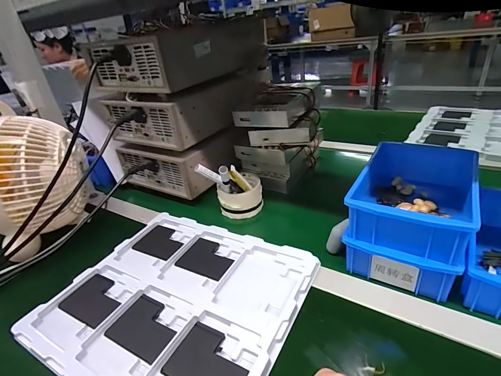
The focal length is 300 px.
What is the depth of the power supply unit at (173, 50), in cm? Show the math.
Edge pixels: (86, 61), (264, 27)
True span ≈ 38.1 cm
Apparent span = √((264 − 86)² + (61 − 27)²) = 181 px
Depth = focal length × true span / apparent span = 300 × 38.1 / 181 = 63.1 cm
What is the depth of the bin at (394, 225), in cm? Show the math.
Edge pixels: (343, 203), (479, 203)
True span ≈ 18.4 cm
Apparent span = 479 − 343 = 136 px
Depth = focal length × true span / apparent span = 300 × 18.4 / 136 = 40.6 cm
